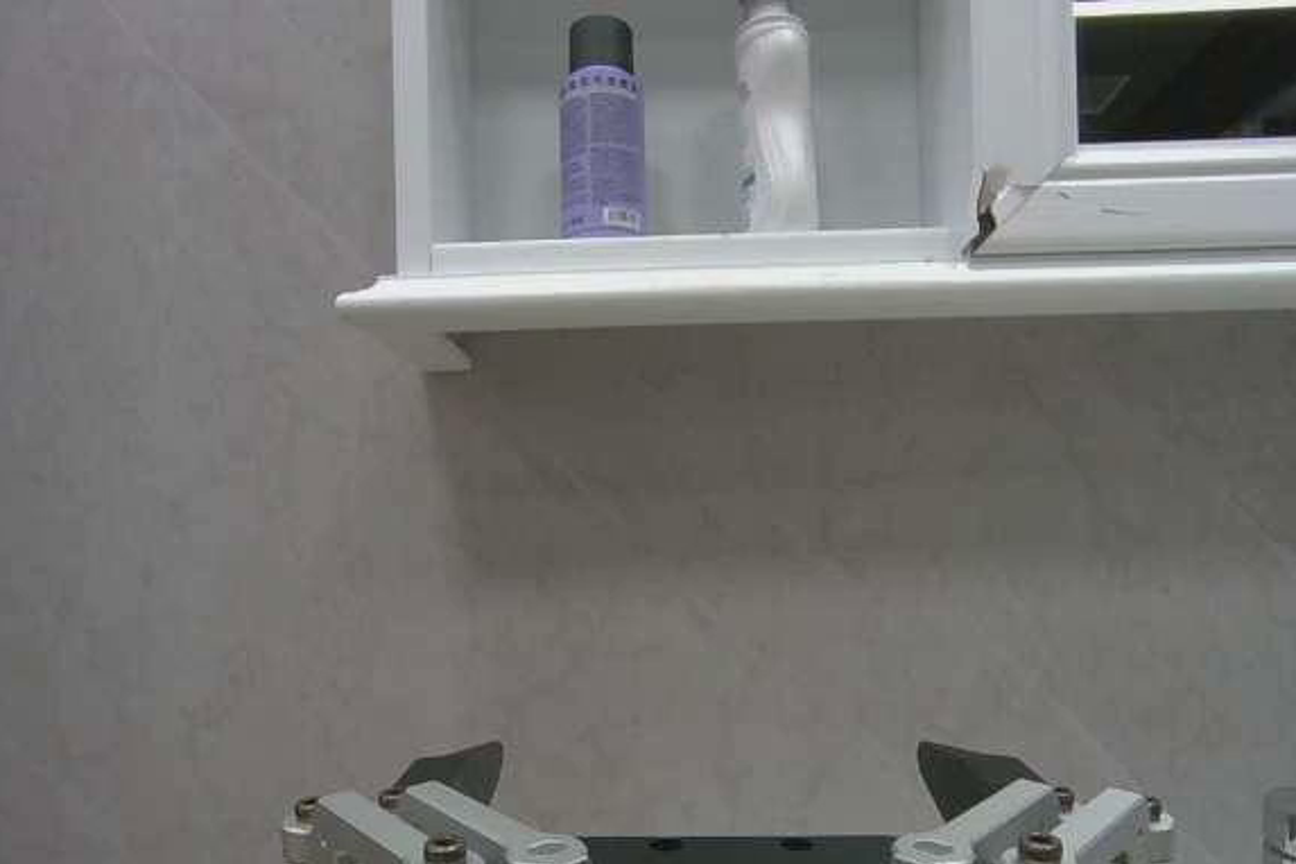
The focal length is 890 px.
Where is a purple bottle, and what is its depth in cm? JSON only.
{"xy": [600, 127], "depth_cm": 44.5}
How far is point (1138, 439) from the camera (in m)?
0.520
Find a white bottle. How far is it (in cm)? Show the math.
Pixel: (772, 111)
Edge pixels: (741, 117), (811, 113)
Size in the image = sqrt((811 - 741)**2 + (117 - 113)**2) = 70 px
Actual size ~ 3.6 cm
Distance = focal length * actual size / size in the image = 890 * 3.6 / 70 = 45.8 cm
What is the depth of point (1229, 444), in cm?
51.8
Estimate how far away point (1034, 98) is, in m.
0.406
